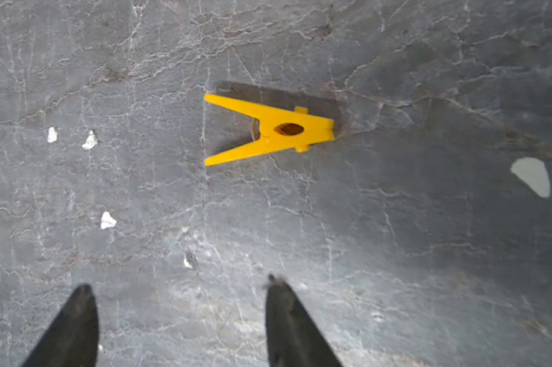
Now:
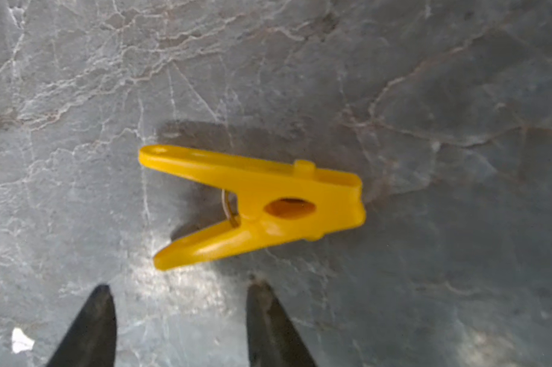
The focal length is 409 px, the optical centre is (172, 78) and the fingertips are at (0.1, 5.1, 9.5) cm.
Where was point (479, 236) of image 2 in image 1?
[400, 160]
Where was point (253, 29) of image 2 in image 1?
[282, 30]
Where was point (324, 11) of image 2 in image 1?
[324, 23]
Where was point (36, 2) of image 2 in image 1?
[151, 3]
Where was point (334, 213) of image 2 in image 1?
[314, 133]
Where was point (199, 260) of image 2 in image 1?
[233, 161]
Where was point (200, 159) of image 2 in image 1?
[239, 101]
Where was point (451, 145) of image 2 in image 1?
[389, 106]
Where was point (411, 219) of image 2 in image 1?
[363, 148]
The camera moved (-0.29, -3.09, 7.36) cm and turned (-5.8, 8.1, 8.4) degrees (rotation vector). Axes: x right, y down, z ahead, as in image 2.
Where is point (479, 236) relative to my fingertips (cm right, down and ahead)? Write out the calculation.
Same point in image 1: (400, 160)
Lens distortion: small
Corrected for the turn = (400, 160) rotated by (5.8, -8.1, -8.4) degrees = (333, 86)
Shift in y = 86 − 236 = -150 px
Pixels from centre = 86 − 78 = 8 px
Depth = (focal length × move down − pixels from centre × move ahead) / shift = (409 × (-3.09) − 8 × 7.36) / (-150) = (-1263.81 − 58.88) / (-150) = -1322.69 / (-150) = 8.8 cm
Right of the camera ≈ 6.6 cm
Down from the camera ≈ 3.2 cm
From the fingertips = (right, down, depth) − fingertips = (6.6, 3.2, 8.8) − (0.1, 5.1, 9.5) = (6.5, -1.9, -0.7) cm
Between the fingers? no
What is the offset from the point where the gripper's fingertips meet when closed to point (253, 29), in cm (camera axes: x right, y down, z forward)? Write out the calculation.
Same point in image 1: (282, 30)
Lens distortion: small
Corrected for the turn = (282, 30) rotated by (5.8, -8.1, -8.4) degrees = (212, -22)
Shift in y = -22 − 29 = -51 px
Pixels from centre = -22 − 78 = -100 px
Depth = (focal length × move down − pixels from centre × move ahead) / shift = (409 × (-3.09) − (-100) × 7.36) / (-51) = (-1263.81 − (-736)) / (-51) = -527.81 / (-51) = 10.3 cm
Right of the camera = (x − centre x) × depth / focal length = (253 − 172) × 10.3 / 409 = 2.0 cm
Down from the camera = (y − centre y) × depth / focal length = (29 − 78) × 10.3 / 409 = -1.2 cm
From the fingertips = (right, down, depth) − fingertips = (2.0, -1.2, 10.3) − (0.1, 5.1, 9.5) = (1.9, -6.3, 0.8) cm
Between the fingers? no
